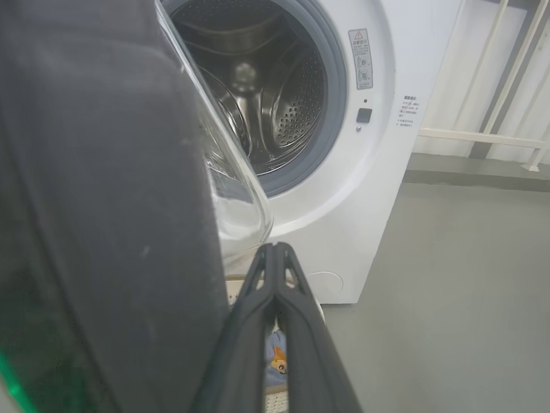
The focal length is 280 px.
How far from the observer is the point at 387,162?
1.532 feet

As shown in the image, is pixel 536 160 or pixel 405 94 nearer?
pixel 405 94

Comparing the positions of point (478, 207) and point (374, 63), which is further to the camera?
point (478, 207)

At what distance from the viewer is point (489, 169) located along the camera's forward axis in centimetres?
137.0

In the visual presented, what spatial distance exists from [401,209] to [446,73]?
25.25 inches

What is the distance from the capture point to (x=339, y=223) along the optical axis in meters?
0.532

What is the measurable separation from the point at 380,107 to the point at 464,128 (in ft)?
3.998

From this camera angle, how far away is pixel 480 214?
3.607 feet

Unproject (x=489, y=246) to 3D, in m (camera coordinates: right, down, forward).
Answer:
(0.714, 0.134, 0.925)

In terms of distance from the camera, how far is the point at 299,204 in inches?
20.50

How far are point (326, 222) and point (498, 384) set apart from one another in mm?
464

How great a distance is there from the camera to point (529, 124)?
127.4 cm

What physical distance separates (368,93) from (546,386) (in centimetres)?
67.3

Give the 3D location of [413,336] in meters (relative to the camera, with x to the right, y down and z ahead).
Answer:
(0.301, 0.284, 0.614)

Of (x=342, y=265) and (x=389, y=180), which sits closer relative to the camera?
(x=389, y=180)

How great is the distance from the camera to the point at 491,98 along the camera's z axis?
1274 mm

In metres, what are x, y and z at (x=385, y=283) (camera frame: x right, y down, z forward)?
(0.289, 0.203, 0.746)

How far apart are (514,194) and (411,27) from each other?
52.65 inches

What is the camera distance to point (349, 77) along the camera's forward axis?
410mm

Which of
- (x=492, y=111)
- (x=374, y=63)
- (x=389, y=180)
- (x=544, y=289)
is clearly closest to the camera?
(x=374, y=63)

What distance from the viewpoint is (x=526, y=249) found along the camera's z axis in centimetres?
92.4

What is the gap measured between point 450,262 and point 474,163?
0.863 m

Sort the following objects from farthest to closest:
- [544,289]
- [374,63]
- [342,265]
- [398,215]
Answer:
[398,215] → [544,289] → [342,265] → [374,63]
